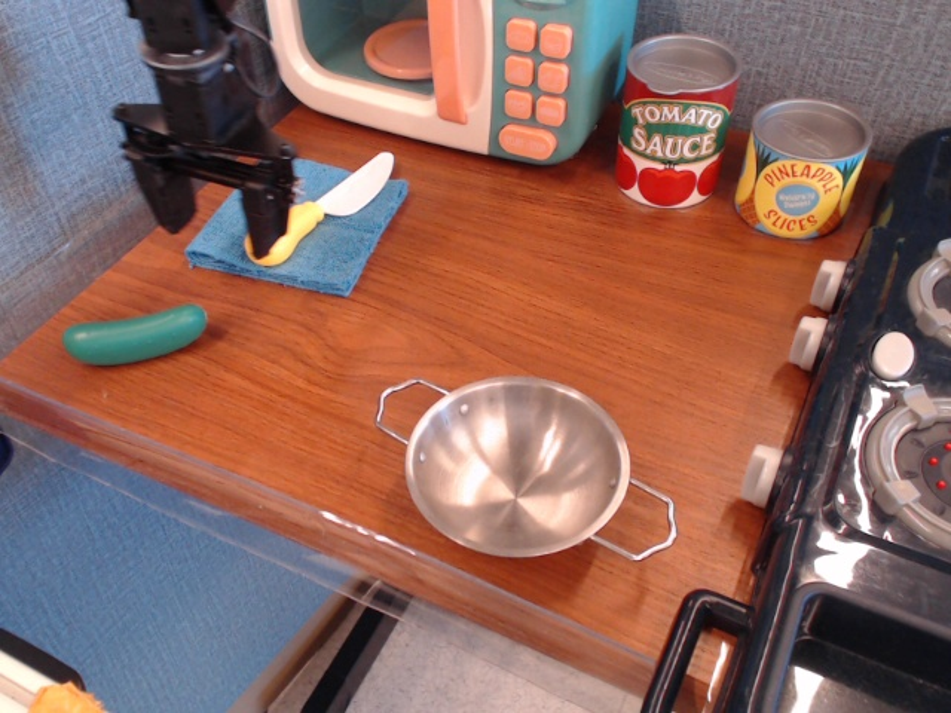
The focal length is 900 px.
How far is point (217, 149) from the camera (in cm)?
44.6
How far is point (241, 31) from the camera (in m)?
0.440
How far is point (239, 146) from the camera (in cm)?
44.6
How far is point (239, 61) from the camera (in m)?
0.446
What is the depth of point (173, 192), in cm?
49.1
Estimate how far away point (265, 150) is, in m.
0.443
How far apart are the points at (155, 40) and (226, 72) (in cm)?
3.7
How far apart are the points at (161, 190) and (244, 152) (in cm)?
6.6
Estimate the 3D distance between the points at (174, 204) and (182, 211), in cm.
0.9
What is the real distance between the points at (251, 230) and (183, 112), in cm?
6.8
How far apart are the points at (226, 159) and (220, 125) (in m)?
0.027
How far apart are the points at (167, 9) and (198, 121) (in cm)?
5.5
